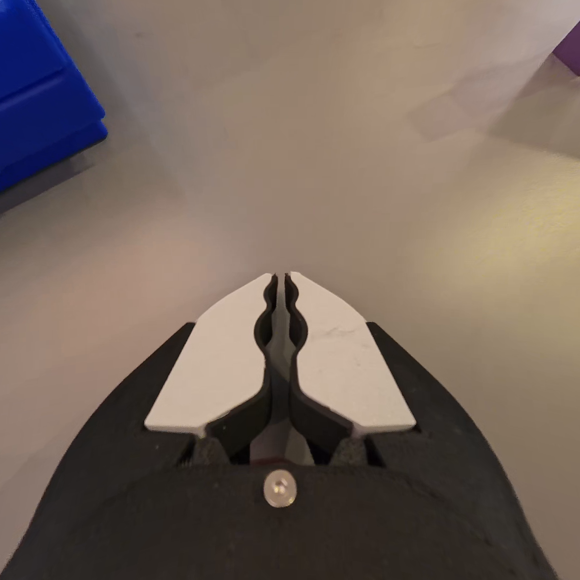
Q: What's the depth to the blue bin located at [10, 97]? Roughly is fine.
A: 120 mm
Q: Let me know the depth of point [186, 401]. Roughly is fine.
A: 67 mm
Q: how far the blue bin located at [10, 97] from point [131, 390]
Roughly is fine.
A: 148 mm
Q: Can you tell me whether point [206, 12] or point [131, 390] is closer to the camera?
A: point [131, 390]
